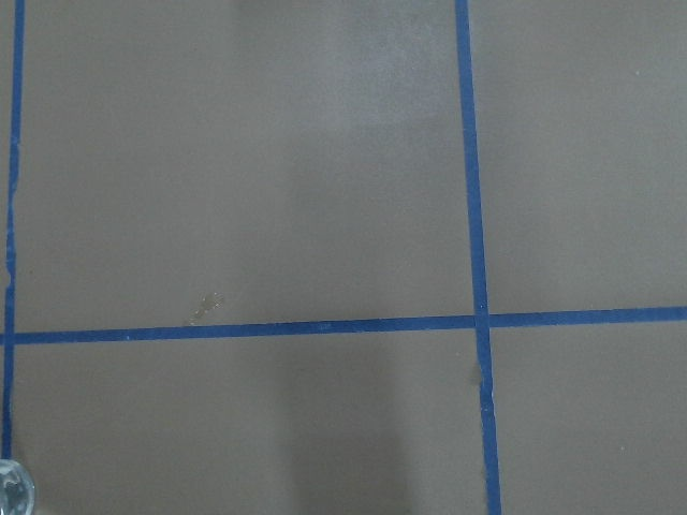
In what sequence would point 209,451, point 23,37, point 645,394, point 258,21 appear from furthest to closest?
point 23,37, point 258,21, point 209,451, point 645,394

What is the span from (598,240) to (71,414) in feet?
1.468

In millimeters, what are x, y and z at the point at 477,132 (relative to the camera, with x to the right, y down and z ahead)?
(104, -97, 390)

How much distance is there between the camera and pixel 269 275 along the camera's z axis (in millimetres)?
404

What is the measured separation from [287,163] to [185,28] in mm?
156

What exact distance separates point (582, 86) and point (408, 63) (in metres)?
0.135

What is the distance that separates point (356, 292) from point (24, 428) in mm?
310

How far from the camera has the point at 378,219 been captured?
0.395 metres

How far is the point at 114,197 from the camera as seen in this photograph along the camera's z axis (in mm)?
430

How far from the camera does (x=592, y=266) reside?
0.369 m

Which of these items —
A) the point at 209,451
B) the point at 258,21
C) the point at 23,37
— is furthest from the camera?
the point at 23,37

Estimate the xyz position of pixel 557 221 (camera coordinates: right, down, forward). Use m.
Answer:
(0.161, -0.026, 0.376)

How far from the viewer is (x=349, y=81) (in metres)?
0.409

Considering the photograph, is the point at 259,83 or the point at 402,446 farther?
the point at 259,83

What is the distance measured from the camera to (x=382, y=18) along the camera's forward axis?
1.344 ft

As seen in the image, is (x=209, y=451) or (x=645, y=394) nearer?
(x=645, y=394)

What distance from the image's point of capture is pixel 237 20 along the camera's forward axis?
1.405 ft

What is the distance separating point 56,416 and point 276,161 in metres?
0.286

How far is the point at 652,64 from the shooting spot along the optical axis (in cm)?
37.6

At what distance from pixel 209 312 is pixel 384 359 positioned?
148mm

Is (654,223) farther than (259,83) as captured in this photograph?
No

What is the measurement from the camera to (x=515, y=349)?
37.2 centimetres

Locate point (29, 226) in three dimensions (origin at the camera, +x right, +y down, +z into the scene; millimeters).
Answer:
(-280, -26, 440)
